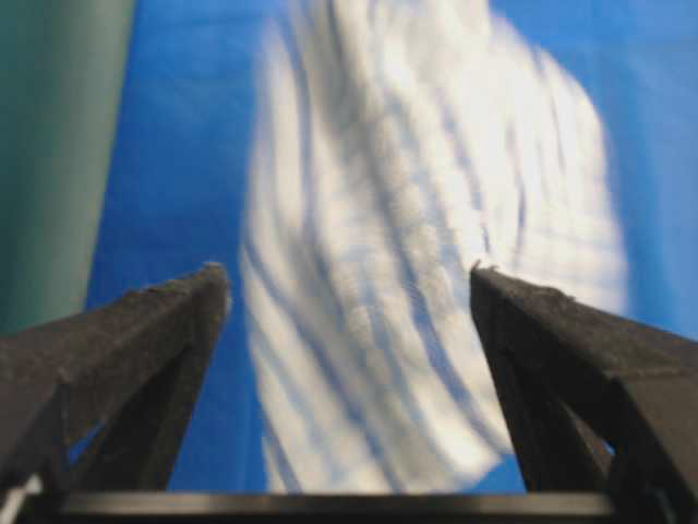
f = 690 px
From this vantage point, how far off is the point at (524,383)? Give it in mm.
137 mm.
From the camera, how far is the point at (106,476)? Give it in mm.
124 mm.
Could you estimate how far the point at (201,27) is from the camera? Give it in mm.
694 mm.
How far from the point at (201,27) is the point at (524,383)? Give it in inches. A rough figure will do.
25 in.
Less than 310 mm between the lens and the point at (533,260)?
No.
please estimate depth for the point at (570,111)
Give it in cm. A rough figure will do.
60 cm.
